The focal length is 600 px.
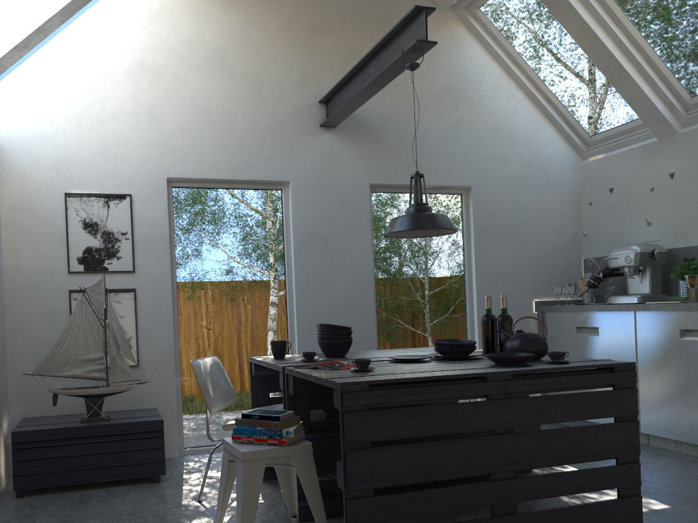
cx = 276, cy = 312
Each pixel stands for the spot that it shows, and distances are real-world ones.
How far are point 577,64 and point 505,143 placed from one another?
807 mm

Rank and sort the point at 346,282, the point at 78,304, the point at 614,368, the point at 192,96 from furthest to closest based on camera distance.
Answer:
the point at 346,282
the point at 192,96
the point at 78,304
the point at 614,368

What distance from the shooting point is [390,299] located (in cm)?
511

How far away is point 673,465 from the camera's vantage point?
3.88 metres

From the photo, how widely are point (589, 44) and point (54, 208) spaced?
4.18m

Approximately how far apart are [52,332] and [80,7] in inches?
84.5

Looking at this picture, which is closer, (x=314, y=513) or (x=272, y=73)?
(x=314, y=513)

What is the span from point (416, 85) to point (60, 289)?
340 cm

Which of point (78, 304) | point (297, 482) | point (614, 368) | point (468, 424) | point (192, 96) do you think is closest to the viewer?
point (468, 424)

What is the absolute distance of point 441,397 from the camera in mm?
2518

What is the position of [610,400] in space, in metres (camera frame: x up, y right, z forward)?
(-0.41, 1.55, 2.76)

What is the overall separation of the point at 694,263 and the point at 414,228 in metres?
2.49

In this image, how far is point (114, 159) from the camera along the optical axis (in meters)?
4.41

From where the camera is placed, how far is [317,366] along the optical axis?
300 centimetres

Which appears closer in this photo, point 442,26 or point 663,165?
point 663,165

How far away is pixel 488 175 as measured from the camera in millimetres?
5295

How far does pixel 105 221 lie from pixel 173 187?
1.98 ft

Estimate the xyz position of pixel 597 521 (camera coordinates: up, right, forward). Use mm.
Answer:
(-963, 1468, 2735)

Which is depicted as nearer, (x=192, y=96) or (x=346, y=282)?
(x=192, y=96)

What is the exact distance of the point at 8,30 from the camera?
3.30m

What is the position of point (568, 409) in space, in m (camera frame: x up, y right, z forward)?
(-0.44, 1.32, 2.70)

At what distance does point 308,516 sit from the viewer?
3069 mm

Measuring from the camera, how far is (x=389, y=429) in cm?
245
